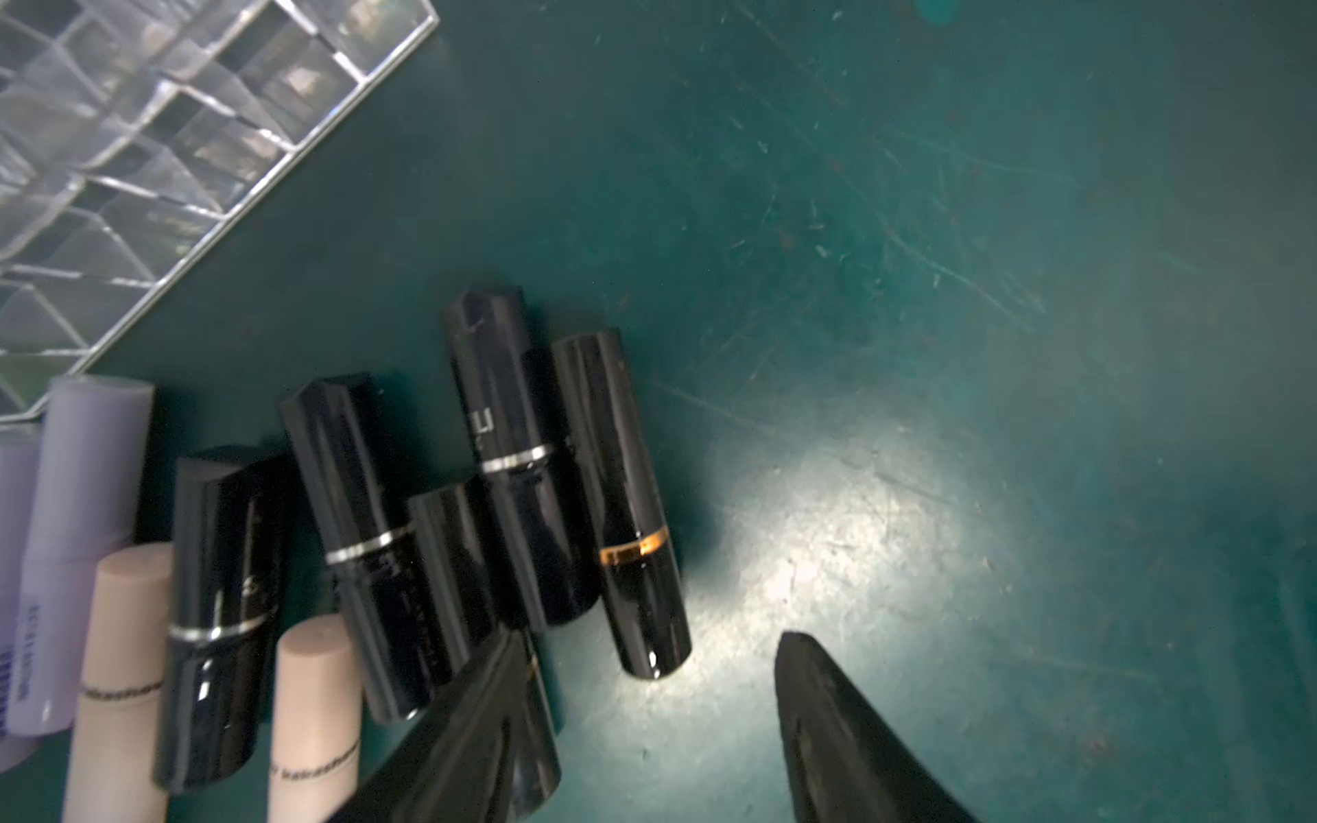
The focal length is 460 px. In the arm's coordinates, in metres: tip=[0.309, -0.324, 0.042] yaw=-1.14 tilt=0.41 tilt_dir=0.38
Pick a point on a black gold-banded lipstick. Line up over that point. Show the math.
Black gold-banded lipstick: pixel (633, 541)
Going straight down, the gripper lands at: (650, 619)
Gap right in the picture ≈ -0.004 m
Gap up in the picture ≈ 0.018 m
Picture right, in the arm's axes = (cos(yaw), sin(yaw)) = (cos(-1.14), sin(-1.14)) = (0.418, -0.909)
Picture up, in the arm's axes = (-sin(yaw), cos(yaw)) = (0.909, 0.418)
Move = gap right × picture right + gap up × picture up = -0.004 × (0.418, -0.909) + 0.018 × (0.909, 0.418) = (0.015, 0.011) m
New position = tip + move = (0.309, -0.324) + (0.015, 0.011) = (0.324, -0.313) m
Distance to move = √(0.015² + 0.011²) = 0.019 m
Lined up already (within 0.02 m)? 0.019 < 0.02, so yes
